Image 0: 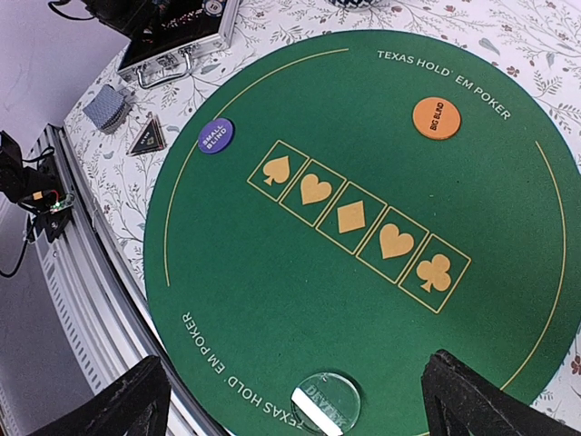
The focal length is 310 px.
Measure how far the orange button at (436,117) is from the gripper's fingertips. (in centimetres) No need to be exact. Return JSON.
{"estimate_cm": 27}

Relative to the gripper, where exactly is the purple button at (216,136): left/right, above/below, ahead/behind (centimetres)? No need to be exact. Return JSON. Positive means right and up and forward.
{"right_cm": -9, "up_cm": 2, "forward_cm": 29}

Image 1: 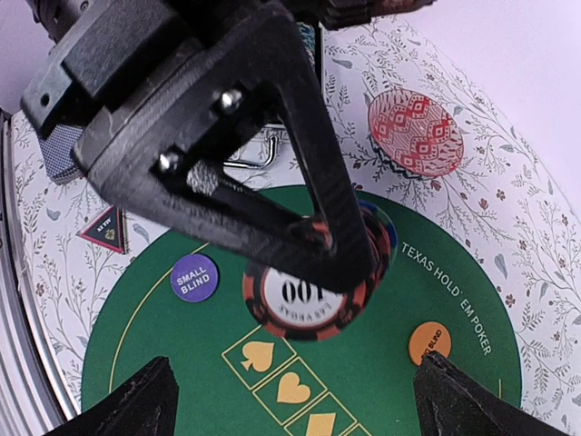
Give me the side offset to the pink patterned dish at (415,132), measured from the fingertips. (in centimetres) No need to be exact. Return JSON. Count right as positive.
{"right_cm": 15}

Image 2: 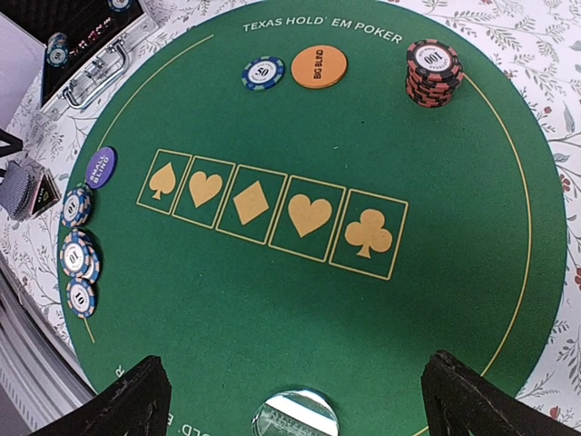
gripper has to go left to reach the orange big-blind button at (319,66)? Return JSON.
{"estimate": false}

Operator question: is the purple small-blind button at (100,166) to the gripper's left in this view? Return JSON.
{"estimate": true}

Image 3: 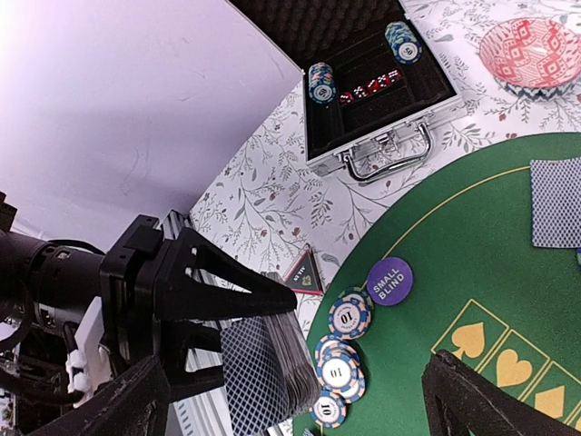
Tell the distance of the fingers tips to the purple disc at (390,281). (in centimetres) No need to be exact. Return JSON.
{"estimate_cm": 20}

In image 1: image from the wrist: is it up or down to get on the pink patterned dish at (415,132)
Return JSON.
{"estimate": "up"}

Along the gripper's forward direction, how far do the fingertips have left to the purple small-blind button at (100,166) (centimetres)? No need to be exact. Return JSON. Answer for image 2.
{"estimate_cm": 22}

